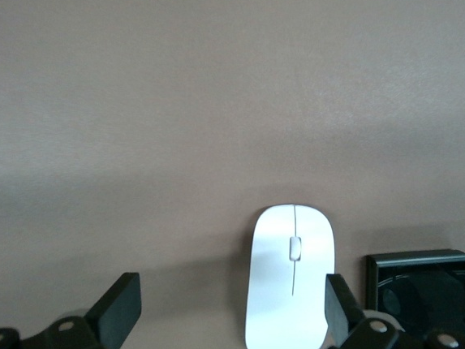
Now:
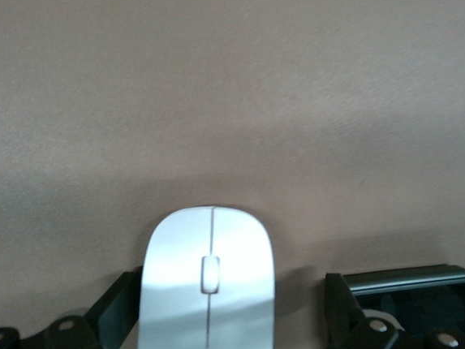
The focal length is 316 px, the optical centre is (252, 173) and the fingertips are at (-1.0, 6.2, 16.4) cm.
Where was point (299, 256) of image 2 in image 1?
[348, 240]
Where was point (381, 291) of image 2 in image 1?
[403, 265]
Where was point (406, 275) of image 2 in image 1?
[420, 255]
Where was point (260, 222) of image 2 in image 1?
[325, 216]
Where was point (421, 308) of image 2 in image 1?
[431, 277]
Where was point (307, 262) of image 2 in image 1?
[354, 244]
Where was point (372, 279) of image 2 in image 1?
[397, 257]
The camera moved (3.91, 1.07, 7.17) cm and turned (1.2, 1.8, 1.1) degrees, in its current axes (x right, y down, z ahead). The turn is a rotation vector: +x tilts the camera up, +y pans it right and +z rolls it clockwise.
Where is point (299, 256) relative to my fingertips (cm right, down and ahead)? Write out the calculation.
In image 1: (348, 240)
Lens distortion: small
Corrected for the turn = (348, 240) rotated by (-1.2, -1.8, -1.1) degrees = (339, 245)
Shift in x = 339 - 299 = 40 px
Pixels from centre = 339 - 252 = 87 px
Depth = (focal length * move right - pixels from centre * move ahead) / shift = (316 * 3.91 - 87 * 7.17) / 40 = (1235.56 - 623.79) / 40 = 611.77 / 40 = 15.3 cm
Right of the camera = (x - centre x) * depth / focal length = (299 - 252) * 15.3 / 316 = 2.3 cm
Down from the camera = (y - centre y) * depth / focal length = (256 - 173) * 15.3 / 316 = 4.0 cm
Offset = (right, down, depth) - fingertips = (2.3, 4.0, 15.3) - (-1.0, 6.2, 16.4) = (3.3, -2.2, -1.1) cm
Is that point where the fingertips would close? no
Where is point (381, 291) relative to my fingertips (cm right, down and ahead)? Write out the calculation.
In image 1: (403, 265)
Lens distortion: small
Corrected for the turn = (403, 265) rotated by (-1.2, -1.8, -1.1) degrees = (394, 268)
Shift in y = 268 - 291 = -23 px
Pixels from centre = 268 - 173 = 95 px
Depth = (focal length * move down - pixels from centre * move ahead) / shift = (316 * 1.07 - 95 * 7.17) / (-23) = (338.12 - 681.15) / (-23) = -343.03 / (-23) = 14.9 cm
Right of the camera ≈ 6.2 cm
Down from the camera ≈ 5.7 cm
Offset = (right, down, depth) - fingertips = (6.2, 5.7, 14.9) - (-1.0, 6.2, 16.4) = (7.2, -0.5, -1.5) cm
Is that point where the fingertips would close? no
